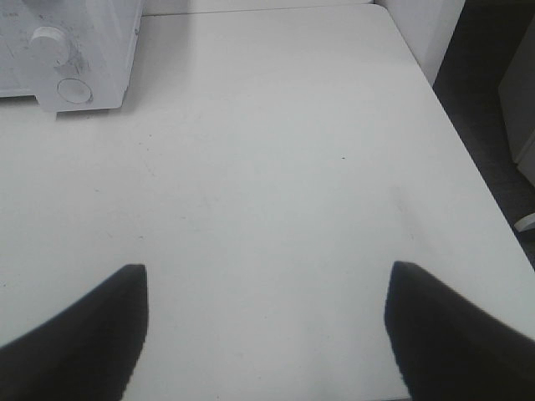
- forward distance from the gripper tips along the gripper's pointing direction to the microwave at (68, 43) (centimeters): 35.3
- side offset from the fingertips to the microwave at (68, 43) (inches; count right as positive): -7.7
